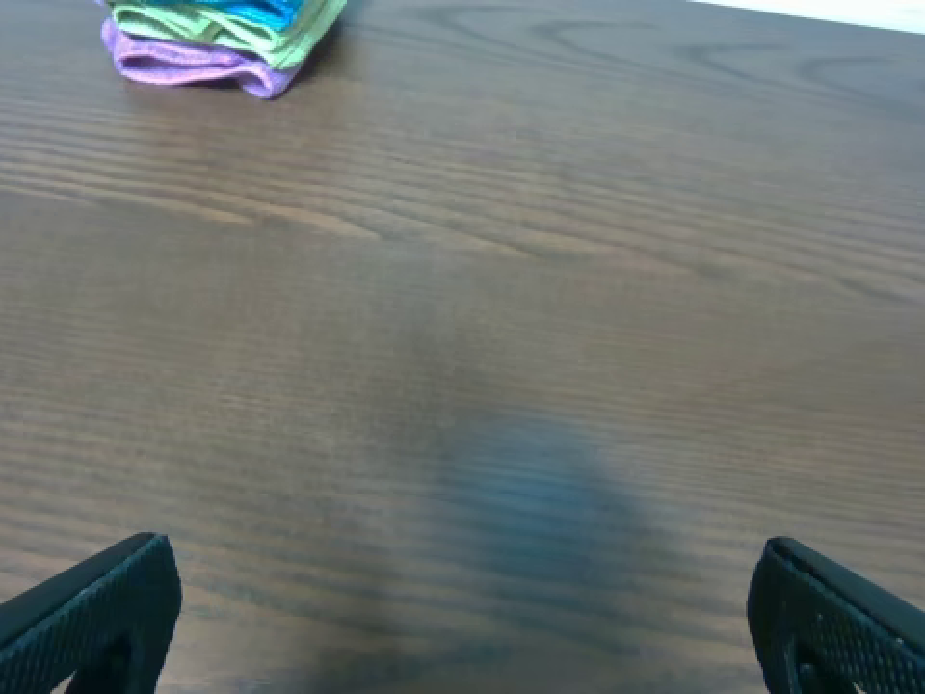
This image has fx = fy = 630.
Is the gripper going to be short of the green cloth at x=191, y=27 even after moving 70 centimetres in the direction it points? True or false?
False.
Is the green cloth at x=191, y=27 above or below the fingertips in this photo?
The green cloth at x=191, y=27 appears above the fingertips in the photo.
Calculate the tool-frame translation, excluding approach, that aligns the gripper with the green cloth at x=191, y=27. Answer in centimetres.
It's 14.7 centimetres left and 8.0 centimetres up.
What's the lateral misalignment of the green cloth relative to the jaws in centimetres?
Maybe 14.7 centimetres left.
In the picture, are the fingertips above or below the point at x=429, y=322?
The fingertips appear below the point at x=429, y=322 in the picture.
